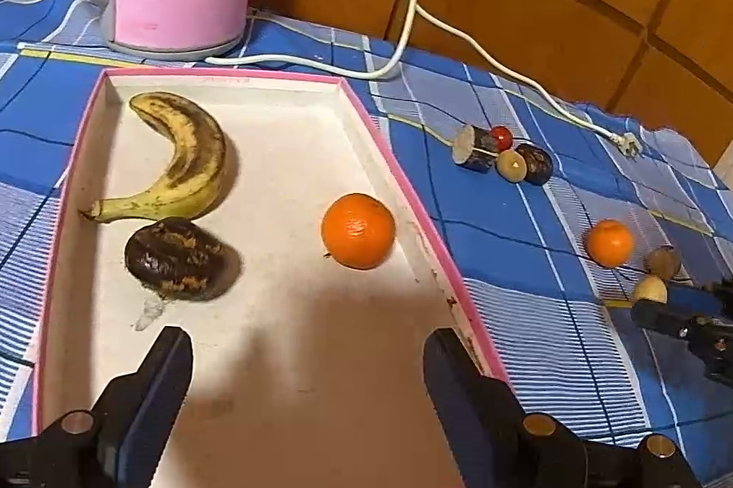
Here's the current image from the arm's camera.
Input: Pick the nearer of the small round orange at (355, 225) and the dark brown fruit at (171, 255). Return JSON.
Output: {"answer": "dark brown fruit"}
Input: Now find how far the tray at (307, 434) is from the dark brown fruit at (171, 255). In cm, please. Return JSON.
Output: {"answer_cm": 9.6}
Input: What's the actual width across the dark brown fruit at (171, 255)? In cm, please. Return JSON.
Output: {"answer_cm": 4.4}
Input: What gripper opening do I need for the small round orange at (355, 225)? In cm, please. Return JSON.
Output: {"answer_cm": 3.8}
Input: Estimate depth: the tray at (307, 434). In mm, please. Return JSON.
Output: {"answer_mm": 170}
